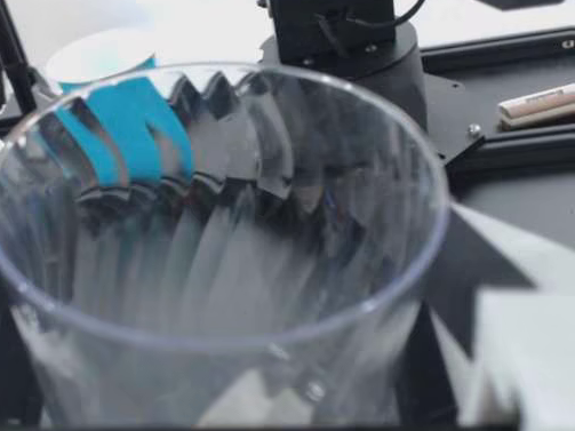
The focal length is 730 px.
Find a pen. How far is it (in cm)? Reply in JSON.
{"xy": [536, 104], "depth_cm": 58.8}
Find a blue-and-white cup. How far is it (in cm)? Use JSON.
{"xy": [102, 58], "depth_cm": 62.8}
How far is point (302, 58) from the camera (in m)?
0.564
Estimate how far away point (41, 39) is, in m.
0.775
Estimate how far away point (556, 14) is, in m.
0.707
